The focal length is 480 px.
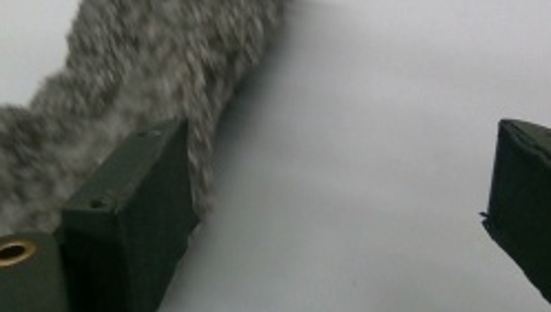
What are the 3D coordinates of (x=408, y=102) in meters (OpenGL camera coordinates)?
(0.047, 0.019, -0.165)

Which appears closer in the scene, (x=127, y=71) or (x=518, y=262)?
(x=518, y=262)

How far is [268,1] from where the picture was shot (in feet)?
0.49

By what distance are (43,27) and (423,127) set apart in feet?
0.52

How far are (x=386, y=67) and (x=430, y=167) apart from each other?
4.2 cm

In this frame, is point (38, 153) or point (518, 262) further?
point (38, 153)

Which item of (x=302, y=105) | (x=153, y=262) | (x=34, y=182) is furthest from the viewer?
(x=302, y=105)

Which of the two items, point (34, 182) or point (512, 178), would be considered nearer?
point (512, 178)

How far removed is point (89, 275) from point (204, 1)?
96mm

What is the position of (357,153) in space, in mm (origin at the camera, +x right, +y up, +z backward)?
(27, 1, -159)

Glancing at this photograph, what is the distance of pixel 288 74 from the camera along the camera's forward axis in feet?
0.58

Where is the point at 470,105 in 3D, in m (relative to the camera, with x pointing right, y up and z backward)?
(0.067, 0.018, -0.161)

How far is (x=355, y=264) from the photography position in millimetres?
142

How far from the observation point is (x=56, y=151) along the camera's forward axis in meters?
0.14

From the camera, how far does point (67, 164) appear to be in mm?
133

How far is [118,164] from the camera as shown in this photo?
0.08m

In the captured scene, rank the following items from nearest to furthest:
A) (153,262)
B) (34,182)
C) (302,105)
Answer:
(153,262)
(34,182)
(302,105)

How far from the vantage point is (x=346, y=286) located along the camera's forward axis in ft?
0.46

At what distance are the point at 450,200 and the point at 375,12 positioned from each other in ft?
0.27

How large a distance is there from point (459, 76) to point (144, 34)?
10.8cm

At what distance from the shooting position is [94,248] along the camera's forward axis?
0.228 ft

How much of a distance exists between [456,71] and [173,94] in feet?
0.33

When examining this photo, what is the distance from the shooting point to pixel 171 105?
0.12m
